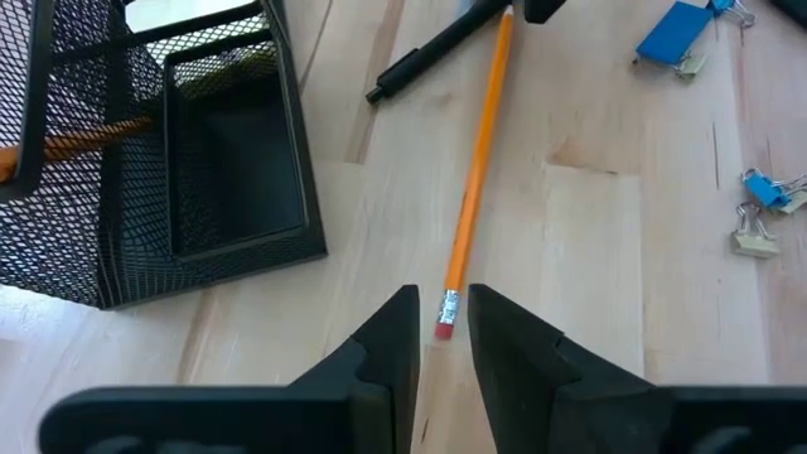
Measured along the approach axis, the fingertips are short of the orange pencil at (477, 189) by 0.090m.
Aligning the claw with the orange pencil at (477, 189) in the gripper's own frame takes 0.022m to the right and 0.008m up.
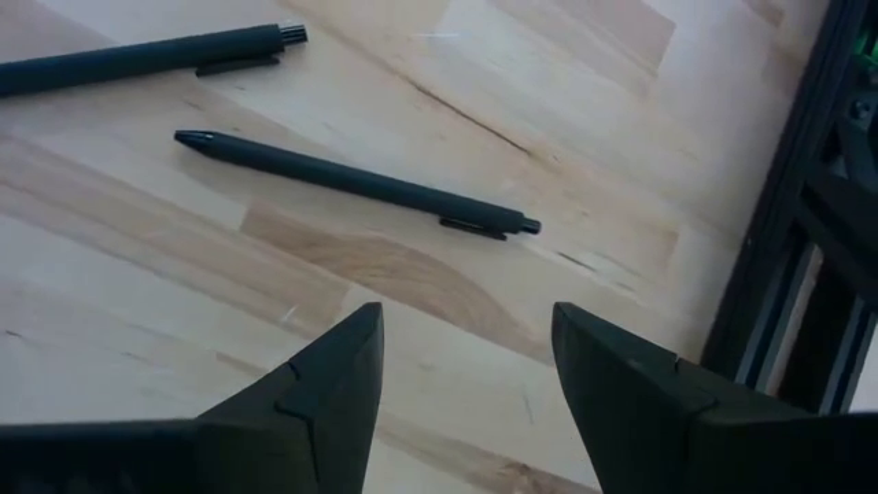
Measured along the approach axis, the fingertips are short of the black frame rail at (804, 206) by 0.107m.
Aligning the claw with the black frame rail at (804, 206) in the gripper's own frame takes 0.163m to the right and 0.000m up.
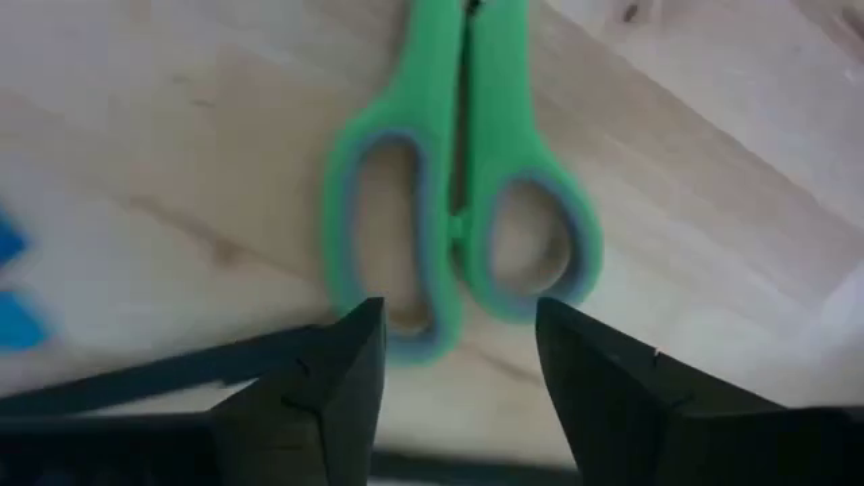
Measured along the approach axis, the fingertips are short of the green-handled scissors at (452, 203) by 0.014m.
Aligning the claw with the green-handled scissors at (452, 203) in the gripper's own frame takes 0.005m to the left and 0.026m up.
